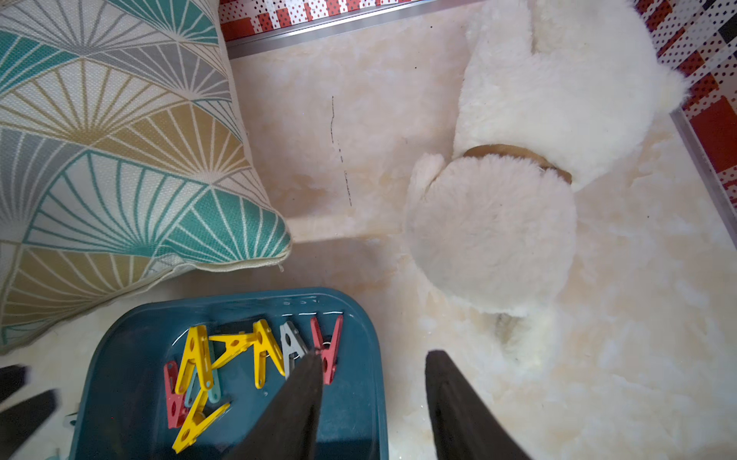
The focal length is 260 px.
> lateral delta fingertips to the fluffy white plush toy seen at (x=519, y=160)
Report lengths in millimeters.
right 99 millimetres
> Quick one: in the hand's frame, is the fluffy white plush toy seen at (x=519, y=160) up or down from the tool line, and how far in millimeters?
up 47 millimetres
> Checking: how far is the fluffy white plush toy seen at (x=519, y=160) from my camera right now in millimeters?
approx. 175 millimetres
